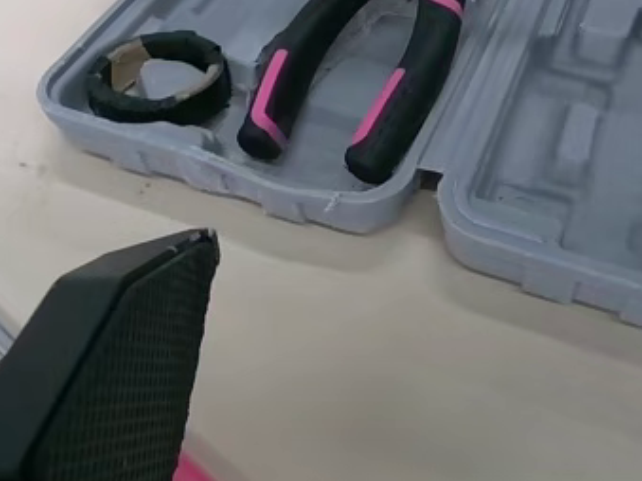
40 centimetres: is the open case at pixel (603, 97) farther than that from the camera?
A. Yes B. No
B
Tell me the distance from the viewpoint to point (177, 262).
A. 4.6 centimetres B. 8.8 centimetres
B
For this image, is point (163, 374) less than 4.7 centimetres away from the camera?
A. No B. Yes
A
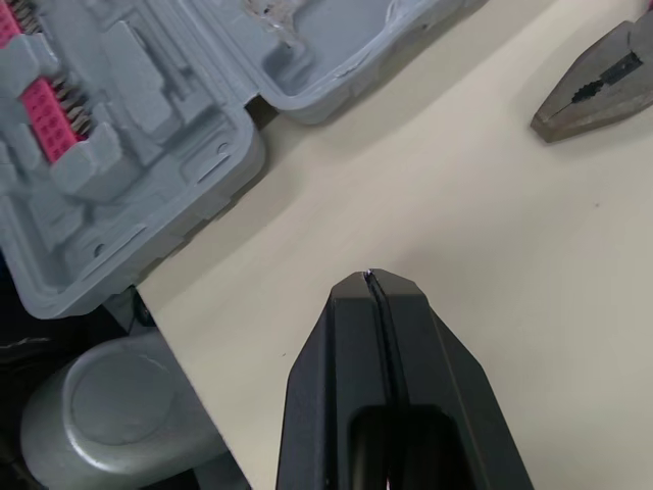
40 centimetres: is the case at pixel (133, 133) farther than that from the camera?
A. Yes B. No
B
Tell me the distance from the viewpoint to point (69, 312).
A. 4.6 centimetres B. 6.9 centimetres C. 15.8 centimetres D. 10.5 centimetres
C
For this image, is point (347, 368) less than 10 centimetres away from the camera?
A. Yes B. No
A
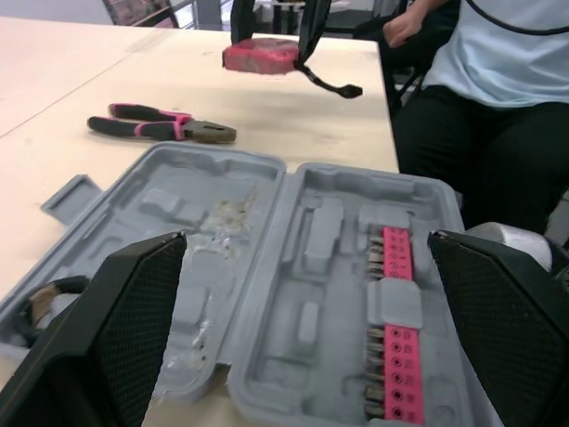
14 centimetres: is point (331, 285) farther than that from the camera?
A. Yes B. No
A
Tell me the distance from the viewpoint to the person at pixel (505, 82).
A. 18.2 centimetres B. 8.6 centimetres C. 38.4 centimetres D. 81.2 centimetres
D
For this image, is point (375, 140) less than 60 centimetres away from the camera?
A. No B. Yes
B
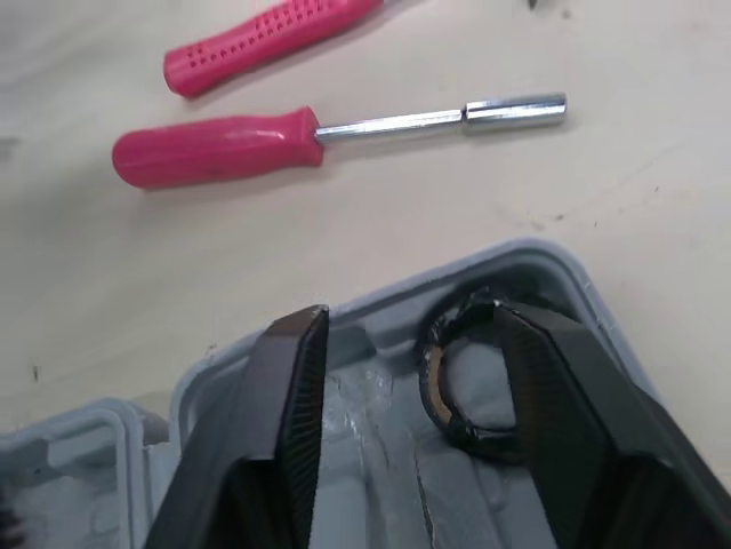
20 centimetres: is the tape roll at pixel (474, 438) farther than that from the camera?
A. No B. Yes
A
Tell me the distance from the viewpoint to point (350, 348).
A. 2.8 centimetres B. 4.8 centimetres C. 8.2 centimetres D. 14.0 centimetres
D
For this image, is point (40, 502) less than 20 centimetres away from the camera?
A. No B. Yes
B
